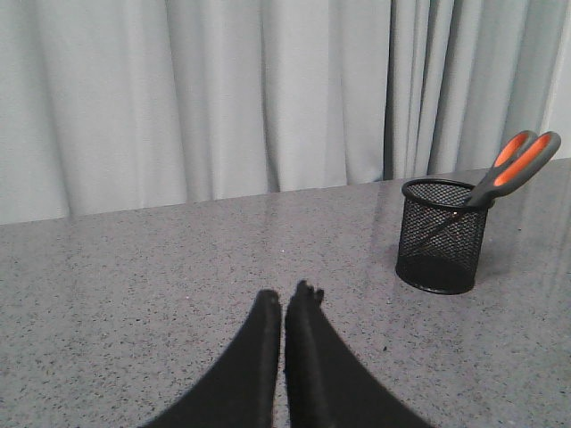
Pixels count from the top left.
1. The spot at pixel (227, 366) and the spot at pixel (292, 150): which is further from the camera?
The spot at pixel (292, 150)
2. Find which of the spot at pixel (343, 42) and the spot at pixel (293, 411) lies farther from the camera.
The spot at pixel (343, 42)
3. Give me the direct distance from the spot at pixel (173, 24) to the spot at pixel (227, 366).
23.4 inches
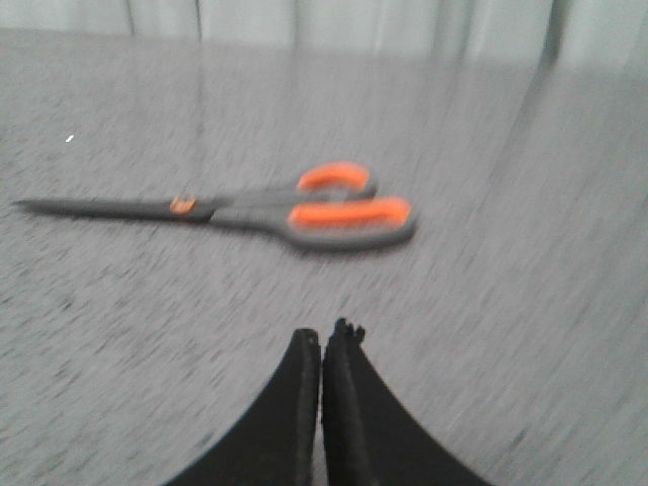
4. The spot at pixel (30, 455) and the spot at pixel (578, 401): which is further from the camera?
The spot at pixel (578, 401)
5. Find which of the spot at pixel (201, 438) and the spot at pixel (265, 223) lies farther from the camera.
The spot at pixel (265, 223)
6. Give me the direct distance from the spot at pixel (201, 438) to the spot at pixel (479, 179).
9.6 inches
